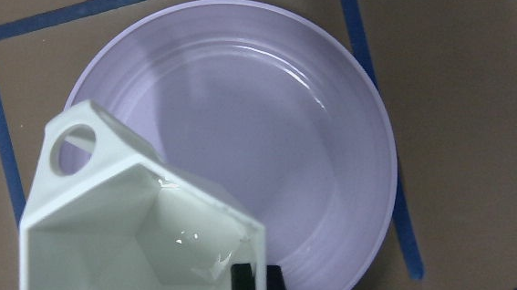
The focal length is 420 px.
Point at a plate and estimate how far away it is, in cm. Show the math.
Pixel: (244, 94)
Opposite edges: (140, 20), (384, 234)
Apparent size = √((384 − 140)² + (234 − 20)²) = 325 px
True size ≈ 18.4 cm
Depth = focal length × true size ÷ apparent size = 420 × 18.4 ÷ 325 = 23.8 cm
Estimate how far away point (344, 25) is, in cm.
26.1
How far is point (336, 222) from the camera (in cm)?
25.5
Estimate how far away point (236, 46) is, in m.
0.255
